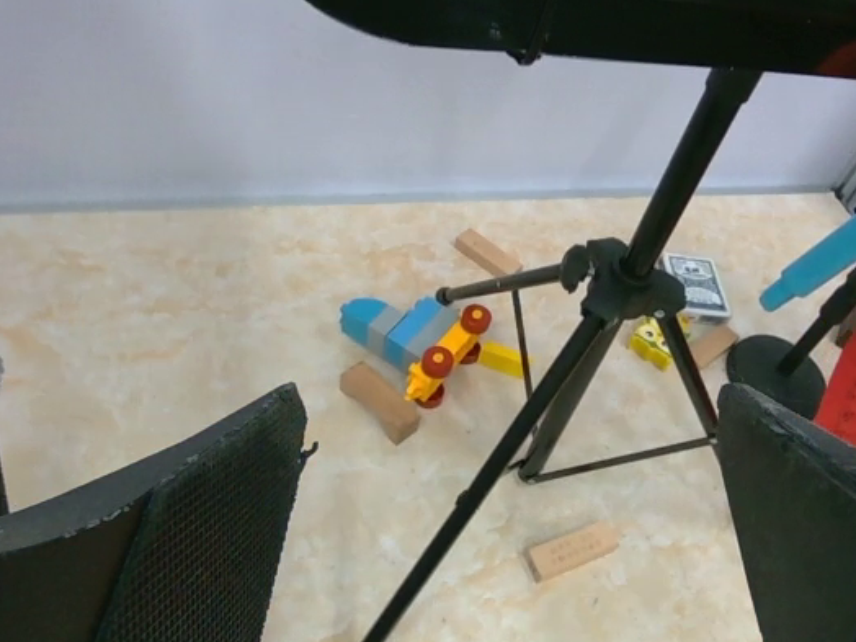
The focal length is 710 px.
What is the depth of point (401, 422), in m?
0.595
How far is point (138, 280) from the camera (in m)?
0.658
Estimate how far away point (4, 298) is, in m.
0.611
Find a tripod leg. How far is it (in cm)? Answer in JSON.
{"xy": [588, 334], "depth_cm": 41.3}
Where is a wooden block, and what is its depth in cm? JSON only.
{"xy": [368, 387], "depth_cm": 60.9}
